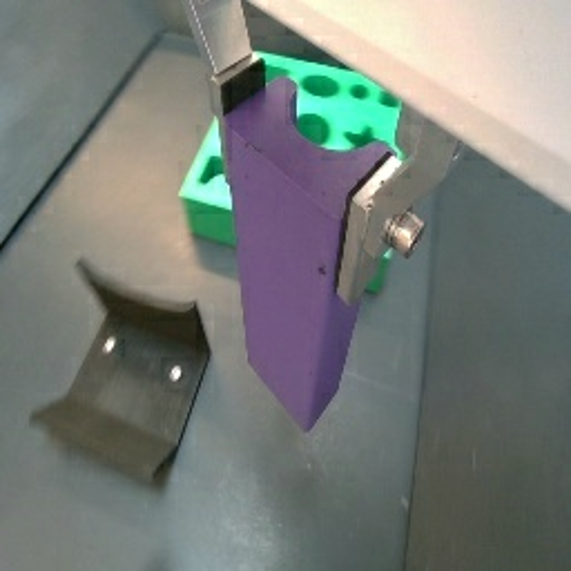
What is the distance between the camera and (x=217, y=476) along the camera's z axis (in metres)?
0.308

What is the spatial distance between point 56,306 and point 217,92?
0.345 m

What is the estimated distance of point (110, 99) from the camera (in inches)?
21.30

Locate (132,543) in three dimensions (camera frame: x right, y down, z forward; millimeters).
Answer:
(-122, 161, 287)

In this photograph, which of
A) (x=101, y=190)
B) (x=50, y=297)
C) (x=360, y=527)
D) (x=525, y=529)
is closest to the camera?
(x=525, y=529)

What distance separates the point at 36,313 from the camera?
0.381m

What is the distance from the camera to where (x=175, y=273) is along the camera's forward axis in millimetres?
401

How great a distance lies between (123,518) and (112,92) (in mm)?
469

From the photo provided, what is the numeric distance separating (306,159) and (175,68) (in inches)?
21.43

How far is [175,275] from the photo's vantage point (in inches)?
15.76

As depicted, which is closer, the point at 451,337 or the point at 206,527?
the point at 206,527

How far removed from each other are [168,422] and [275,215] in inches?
9.53

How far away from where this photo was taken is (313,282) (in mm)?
137

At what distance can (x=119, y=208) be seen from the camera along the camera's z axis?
1.461 feet

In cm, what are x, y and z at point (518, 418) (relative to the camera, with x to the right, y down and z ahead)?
(17.7, 7.4, 25.5)

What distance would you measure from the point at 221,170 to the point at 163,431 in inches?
9.18

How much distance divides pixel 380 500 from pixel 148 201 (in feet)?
1.216

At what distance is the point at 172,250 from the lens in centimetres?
41.5

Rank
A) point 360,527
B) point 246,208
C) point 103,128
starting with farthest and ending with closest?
point 103,128
point 360,527
point 246,208

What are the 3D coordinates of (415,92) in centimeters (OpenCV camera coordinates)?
(2.8, -3.0, 7.2)

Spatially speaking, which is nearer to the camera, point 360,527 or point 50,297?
point 360,527

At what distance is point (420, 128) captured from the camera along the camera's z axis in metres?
0.090

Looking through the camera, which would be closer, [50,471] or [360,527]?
[360,527]
